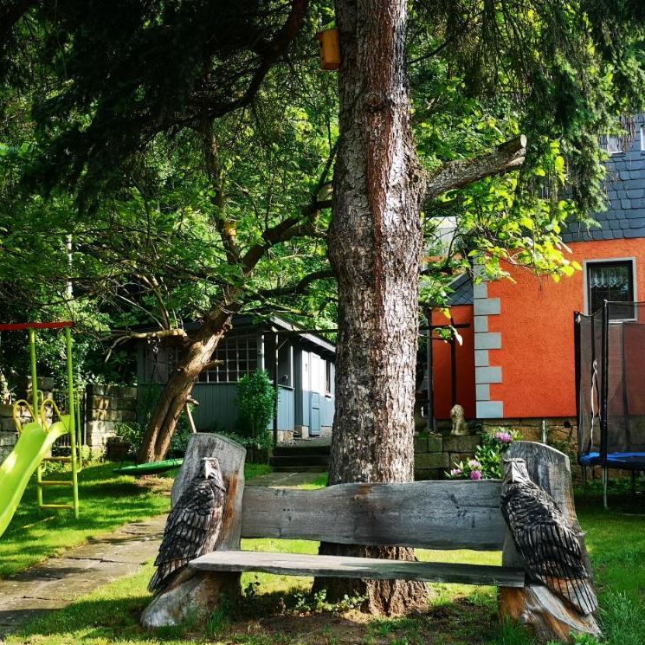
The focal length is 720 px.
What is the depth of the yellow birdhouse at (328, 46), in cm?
491.4
